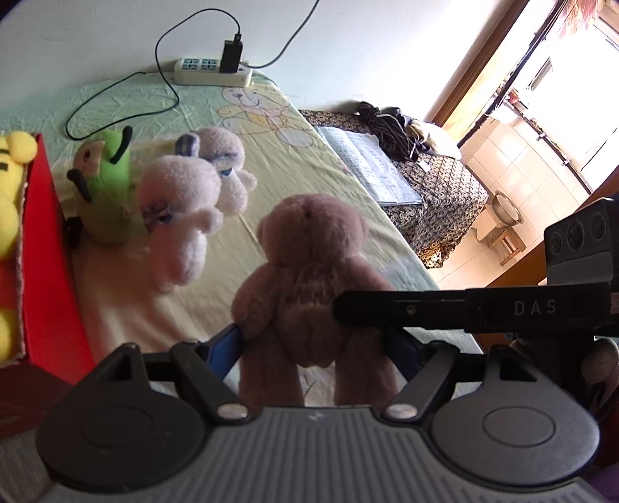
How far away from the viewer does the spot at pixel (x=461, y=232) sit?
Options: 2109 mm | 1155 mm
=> 1155 mm
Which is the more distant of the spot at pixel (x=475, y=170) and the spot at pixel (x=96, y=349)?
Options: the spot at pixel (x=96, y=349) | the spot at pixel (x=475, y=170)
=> the spot at pixel (x=475, y=170)
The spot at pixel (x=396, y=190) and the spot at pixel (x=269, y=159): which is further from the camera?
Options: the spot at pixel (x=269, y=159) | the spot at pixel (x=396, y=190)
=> the spot at pixel (x=396, y=190)
